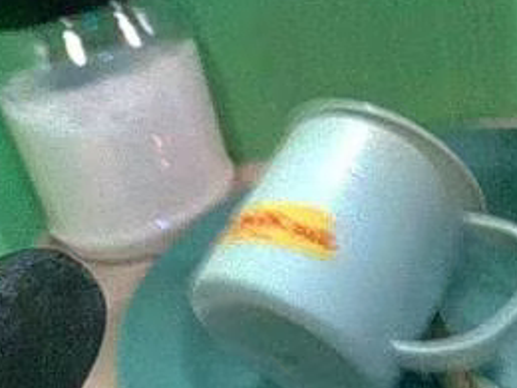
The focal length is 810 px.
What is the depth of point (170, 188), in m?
0.383
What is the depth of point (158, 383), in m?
0.260
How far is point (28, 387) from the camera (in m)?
0.078
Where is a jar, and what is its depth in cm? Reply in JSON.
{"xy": [98, 86], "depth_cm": 35.7}
